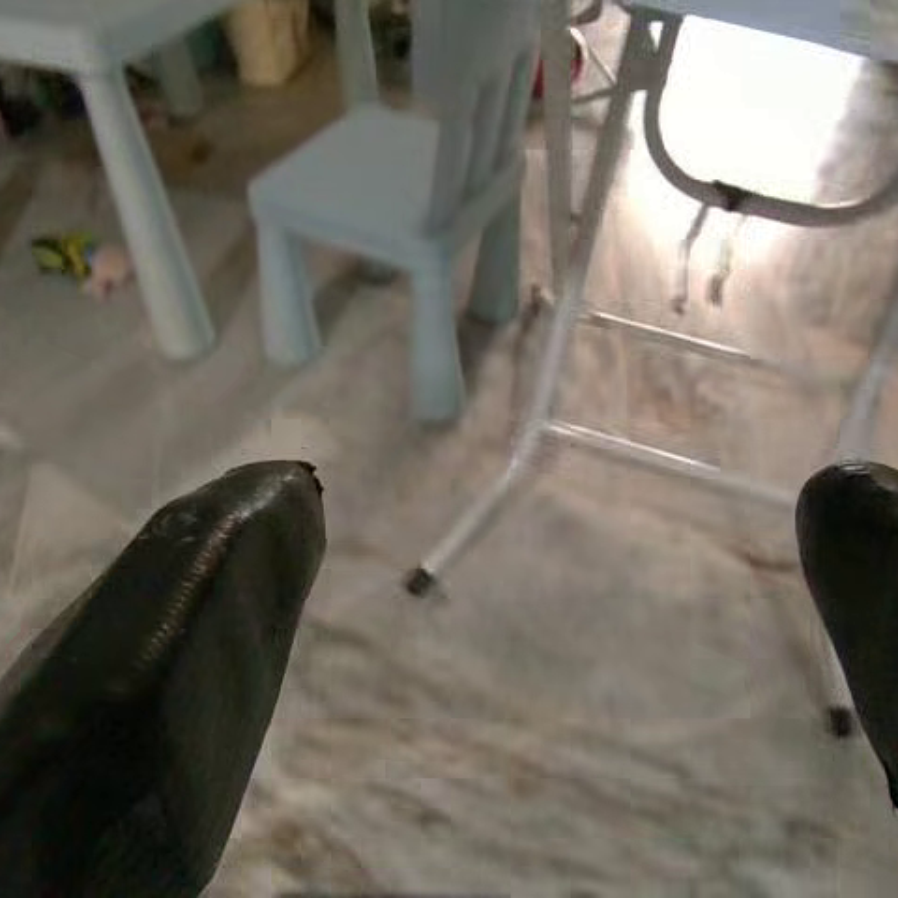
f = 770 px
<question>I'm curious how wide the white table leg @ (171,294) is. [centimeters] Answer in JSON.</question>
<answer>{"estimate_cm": 6.4}</answer>
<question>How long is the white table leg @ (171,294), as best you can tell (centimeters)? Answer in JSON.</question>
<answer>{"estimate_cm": 39.5}</answer>
